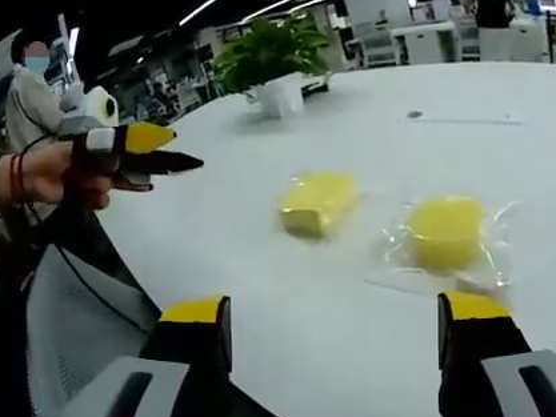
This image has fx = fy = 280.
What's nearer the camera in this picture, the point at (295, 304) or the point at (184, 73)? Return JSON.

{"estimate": "point at (295, 304)"}

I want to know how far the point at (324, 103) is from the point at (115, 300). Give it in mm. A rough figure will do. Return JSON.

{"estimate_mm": 809}

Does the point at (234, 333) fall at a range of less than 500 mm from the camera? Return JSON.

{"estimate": true}

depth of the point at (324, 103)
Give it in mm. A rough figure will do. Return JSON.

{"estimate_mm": 864}

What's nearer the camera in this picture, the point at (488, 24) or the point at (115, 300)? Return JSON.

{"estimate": "point at (115, 300)"}

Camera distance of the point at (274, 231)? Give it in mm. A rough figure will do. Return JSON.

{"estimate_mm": 407}

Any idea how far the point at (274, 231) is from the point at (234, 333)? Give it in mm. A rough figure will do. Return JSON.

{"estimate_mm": 168}

